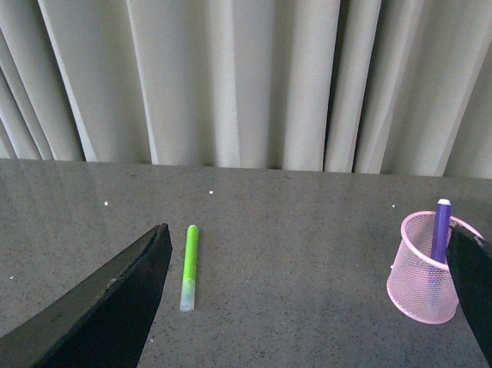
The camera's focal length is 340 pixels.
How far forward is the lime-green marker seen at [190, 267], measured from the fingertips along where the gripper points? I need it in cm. 23.1
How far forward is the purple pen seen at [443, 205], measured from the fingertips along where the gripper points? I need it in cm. 23.5
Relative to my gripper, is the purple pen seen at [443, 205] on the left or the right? right
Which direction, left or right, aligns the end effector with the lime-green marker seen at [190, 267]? left
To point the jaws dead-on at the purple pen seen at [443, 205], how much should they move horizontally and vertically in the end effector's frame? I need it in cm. right: 18.3, down: 16.2
